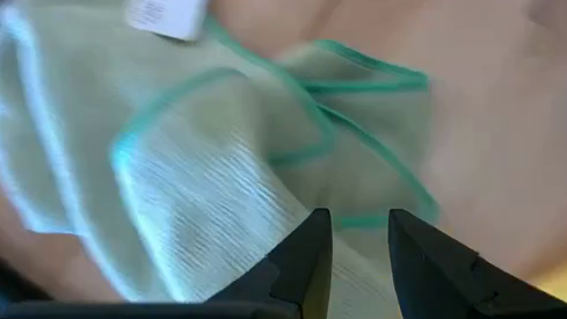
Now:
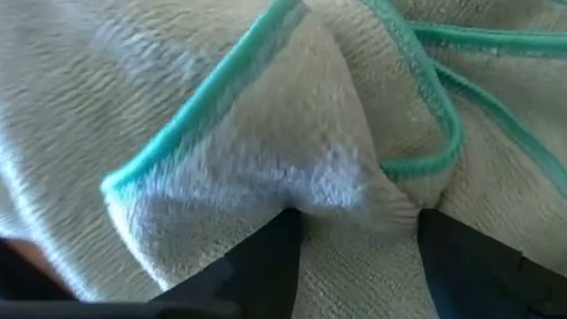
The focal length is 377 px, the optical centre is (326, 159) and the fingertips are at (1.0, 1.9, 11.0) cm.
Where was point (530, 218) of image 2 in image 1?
[382, 181]
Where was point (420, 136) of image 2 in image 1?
[310, 138]
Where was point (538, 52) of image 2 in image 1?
[364, 92]
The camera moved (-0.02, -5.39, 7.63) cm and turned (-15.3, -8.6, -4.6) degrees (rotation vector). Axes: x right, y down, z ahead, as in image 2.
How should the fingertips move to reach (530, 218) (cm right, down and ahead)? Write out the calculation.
In image 1: (382, 181)
Lens distortion: small
With the camera's turn undone = (382, 181) rotated by (15.3, 8.6, 4.6) degrees = (446, 85)
Shift in y = 85 − 218 = -133 px
Pixels from centre = 85 − 159 = -74 px
Depth = (focal length × move down − pixels from centre × move ahead) ÷ shift = (377 × (-5.39) − (-74) × 7.63) ÷ (-133) = (-2032.03 − (-564.62)) ÷ (-133) = -1467.41 ÷ (-133) = 11.0 cm
Right of the camera = (x − centre x) × depth ÷ focal length = (530 − 326) × 11.0 ÷ 377 = 6.0 cm
Down from the camera = (y − centre y) × depth ÷ focal length = (218 − 159) × 11.0 ÷ 377 = 1.7 cm
Offset = (right, down, depth) − fingertips = (6.0, 1.7, 11.0) − (1.0, 1.9, 11.0) = (5.0, -0.2, 0.0) cm
If I closed now, would that point be between the fingertips? maybe
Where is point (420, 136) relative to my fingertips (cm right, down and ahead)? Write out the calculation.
In image 1: (310, 138)
Lens distortion: small
With the camera's turn undone = (310, 138) rotated by (15.3, 8.6, 4.6) degrees = (374, 33)
Shift in y = 33 − 136 = -103 px
Pixels from centre = 33 − 159 = -126 px
Depth = (focal length × move down − pixels from centre × move ahead) ÷ shift = (377 × (-5.39) − (-126) × 7.63) ÷ (-103) = (-2032.03 − (-961.38)) ÷ (-103) = -1070.65 ÷ (-103) = 10.4 cm
Right of the camera = (x − centre x) × depth ÷ focal length = (420 − 326) × 10.4 ÷ 377 = 2.6 cm
Down from the camera = (y − centre y) × depth ÷ focal length = (136 − 159) × 10.4 ÷ 377 = -0.6 cm
Offset = (right, down, depth) − fingertips = (2.6, -0.6, 10.4) − (1.0, 1.9, 11.0) = (1.6, -2.5, -0.6) cm
If I closed now, would that point be between the fingertips? no
